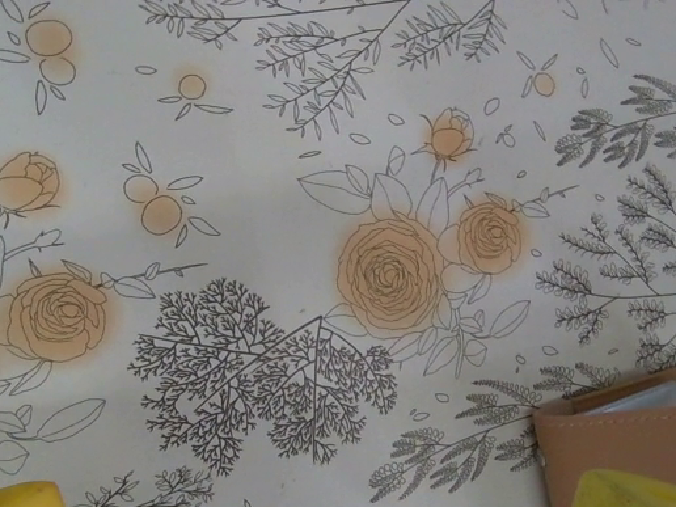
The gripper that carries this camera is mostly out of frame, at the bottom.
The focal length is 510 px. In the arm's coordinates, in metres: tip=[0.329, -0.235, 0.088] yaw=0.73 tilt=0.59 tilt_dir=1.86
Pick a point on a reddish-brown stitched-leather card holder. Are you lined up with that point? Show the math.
Reddish-brown stitched-leather card holder: at (666, 444)
Spot straight below the gripper: (255, 440)
Error right in the picture ≈ 0.124 m
Error up in the picture ≈ -0.002 m
Picture right, in the arm's axes = (cos(yaw), sin(yaw)) = (cos(0.73), sin(0.73)) = (0.745, 0.667)
Picture up, in the arm's axes = (-sin(yaw), cos(yaw)) = (-0.667, 0.745)
Move = error right · picture right + error up · picture up = 0.124 · (0.745, 0.667) + (-0.002) · (-0.667, 0.745) = (0.094, 0.081) m
Goal = tip + move = (0.329, -0.235) + (0.094, 0.081) = (0.423, -0.154) m
Distance to move = √(0.094² + 0.081²) = 0.124 m
Lined up (within 0.02 m)? 0.124 ≥ 0.02, so no
